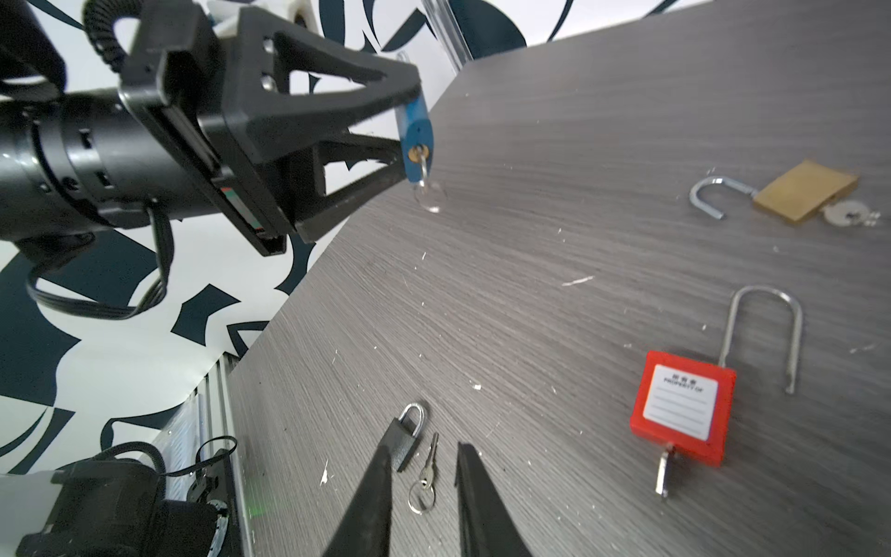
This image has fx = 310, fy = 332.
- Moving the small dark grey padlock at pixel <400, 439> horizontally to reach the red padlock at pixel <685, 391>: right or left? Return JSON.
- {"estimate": "right"}
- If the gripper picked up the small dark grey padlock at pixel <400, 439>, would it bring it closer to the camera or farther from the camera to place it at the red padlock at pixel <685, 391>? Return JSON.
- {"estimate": "closer"}
